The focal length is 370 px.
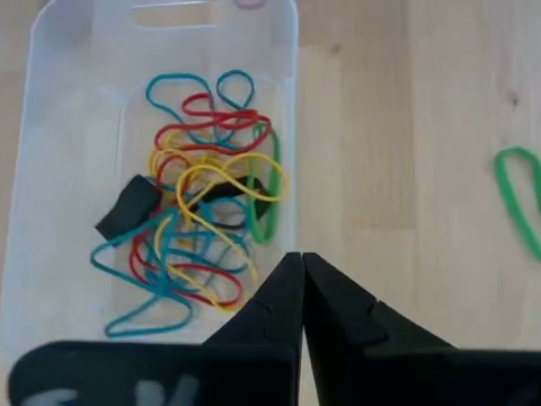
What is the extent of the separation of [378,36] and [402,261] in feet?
0.510

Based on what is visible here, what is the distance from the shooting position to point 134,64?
0.271 meters

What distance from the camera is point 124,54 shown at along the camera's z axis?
273 millimetres

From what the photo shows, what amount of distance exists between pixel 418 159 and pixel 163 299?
0.625 feet

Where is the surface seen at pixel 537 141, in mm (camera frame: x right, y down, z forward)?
(170, -39, 237)

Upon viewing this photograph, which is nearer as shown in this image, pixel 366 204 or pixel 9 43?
pixel 366 204

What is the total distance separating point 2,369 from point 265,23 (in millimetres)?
306

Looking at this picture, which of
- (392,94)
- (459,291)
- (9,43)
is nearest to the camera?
(459,291)

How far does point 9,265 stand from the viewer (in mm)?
251

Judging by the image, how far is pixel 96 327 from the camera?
240 mm

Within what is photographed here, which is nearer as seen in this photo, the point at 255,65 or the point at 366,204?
the point at 366,204

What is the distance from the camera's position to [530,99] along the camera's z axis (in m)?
0.242

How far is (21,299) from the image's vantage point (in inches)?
9.73

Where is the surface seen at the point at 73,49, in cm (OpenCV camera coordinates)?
(-15.3, -12.0, 27.8)

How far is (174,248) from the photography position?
0.228 m

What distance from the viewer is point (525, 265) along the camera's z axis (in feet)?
0.738

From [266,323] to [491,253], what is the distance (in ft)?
0.700

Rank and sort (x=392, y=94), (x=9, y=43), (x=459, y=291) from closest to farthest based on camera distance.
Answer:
1. (x=459, y=291)
2. (x=392, y=94)
3. (x=9, y=43)

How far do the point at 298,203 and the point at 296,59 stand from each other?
10.4 centimetres

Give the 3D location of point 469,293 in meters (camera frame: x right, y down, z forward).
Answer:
(0.121, 0.055, 0.225)

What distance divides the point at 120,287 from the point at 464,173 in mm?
239

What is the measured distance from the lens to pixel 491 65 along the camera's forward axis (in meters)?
0.248

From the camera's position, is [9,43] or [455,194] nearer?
[455,194]
